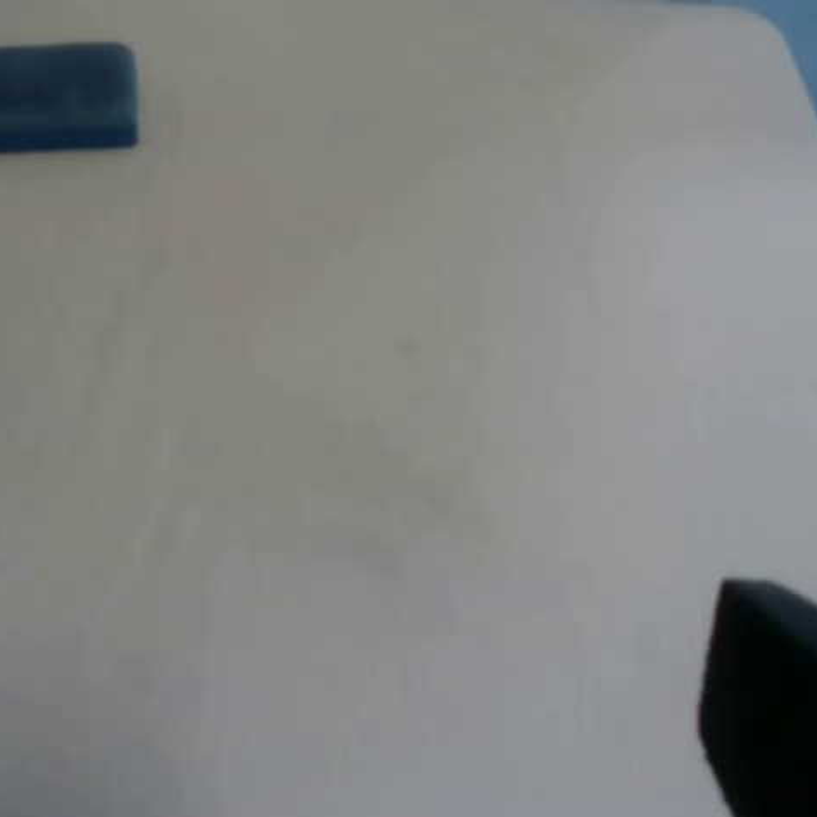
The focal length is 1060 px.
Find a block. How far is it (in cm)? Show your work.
Pixel: (25, 97)
Opposite edges: (17, 48), (21, 151)
Size in pixels = √((21 − 17)² + (151 − 48)²) = 103 px
Real size ≈ 5.2 cm
Distance = focal length × real size ÷ size in pixels = 1060 × 5.2 ÷ 103 = 53.5 cm
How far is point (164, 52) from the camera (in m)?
0.569
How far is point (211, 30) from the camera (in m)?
0.582
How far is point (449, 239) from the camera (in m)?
0.506
